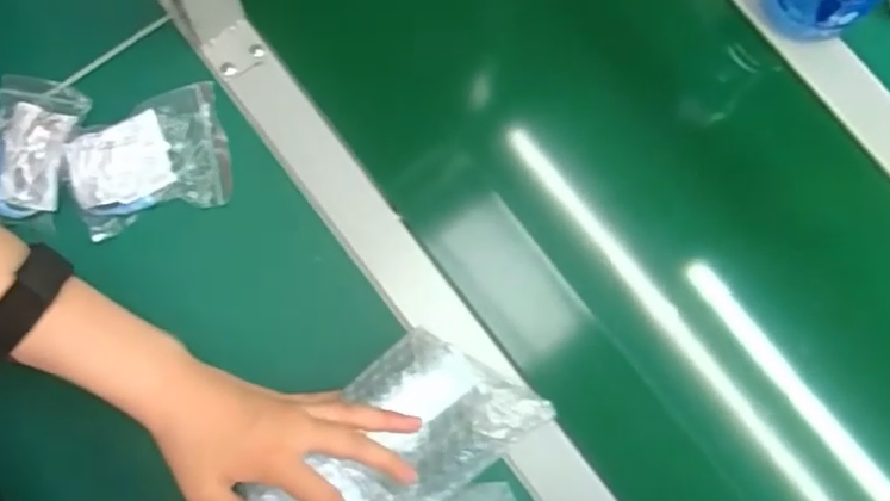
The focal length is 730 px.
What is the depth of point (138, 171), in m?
0.495
